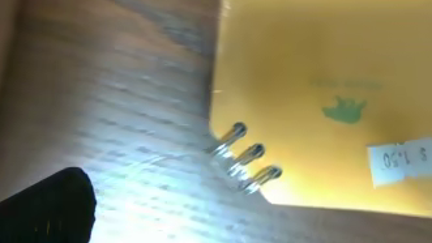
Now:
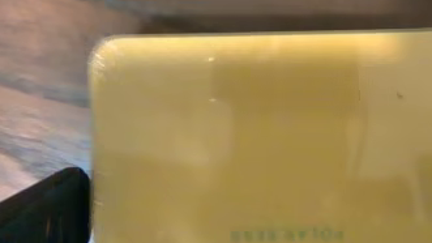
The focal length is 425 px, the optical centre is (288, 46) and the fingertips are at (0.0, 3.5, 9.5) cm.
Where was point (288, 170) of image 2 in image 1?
[351, 41]
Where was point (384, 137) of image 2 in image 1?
[418, 28]
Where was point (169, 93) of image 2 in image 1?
out of view
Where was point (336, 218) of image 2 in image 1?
[378, 77]
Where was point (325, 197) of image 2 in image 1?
[373, 62]
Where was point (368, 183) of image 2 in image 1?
[403, 57]
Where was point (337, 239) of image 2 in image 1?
[378, 90]
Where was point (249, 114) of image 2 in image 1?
[331, 0]
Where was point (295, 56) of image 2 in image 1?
out of view
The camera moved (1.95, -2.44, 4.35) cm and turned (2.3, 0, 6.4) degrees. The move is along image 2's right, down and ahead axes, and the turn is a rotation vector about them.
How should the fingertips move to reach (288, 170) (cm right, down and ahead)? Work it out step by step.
Match in image 1: (351, 41)
Lens distortion: small
With the camera's turn undone = (351, 41) rotated by (-2.3, 0, -6.4) degrees = (351, 51)
Shift in y = 51 - 170 = -119 px
Pixels from centre = 51 - 46 = 5 px
Depth = (focal length * move down - pixels from centre * move ahead) / shift = (425 * (-2.44) - 5 * 4.35) / (-119) = (-1037 - 21.75) / (-119) = -1058.75 / (-119) = 8.9 cm
Right of the camera = (x - centre x) * depth / focal length = (288 - 288) * 8.9 / 425 = 0.0 cm
Down from the camera = (y - centre y) * depth / focal length = (170 - 46) * 8.9 / 425 = 2.6 cm
From the fingertips = (right, down, depth) - fingertips = (0.0, 2.6, 8.9) - (0.0, 3.5, 9.5) = (0.0, -0.9, -0.6) cm
Is that point where the fingertips would close? maybe
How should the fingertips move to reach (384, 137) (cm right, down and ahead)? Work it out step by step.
Match in image 1: (418, 28)
Lens distortion: small
With the camera's turn undone = (418, 28) rotated by (-2.3, 0, -6.4) degrees = (416, 31)
Shift in y = 31 - 137 = -106 px
Pixels from centre = 31 - 46 = -15 px
Depth = (focal length * move down - pixels from centre * move ahead) / shift = (425 * (-2.44) - (-15) * 4.35) / (-106) = (-1037 - (-65.25)) / (-106) = -971.75 / (-106) = 9.2 cm
Right of the camera = (x - centre x) * depth / focal length = (384 - 288) * 9.2 / 425 = 2.1 cm
Down from the camera = (y - centre y) * depth / focal length = (137 - 46) * 9.2 / 425 = 2.0 cm
From the fingertips = (right, down, depth) - fingertips = (2.1, 2.0, 9.2) - (0.0, 3.5, 9.5) = (2.1, -1.5, -0.3) cm
Is that point where the fingertips would close? maybe
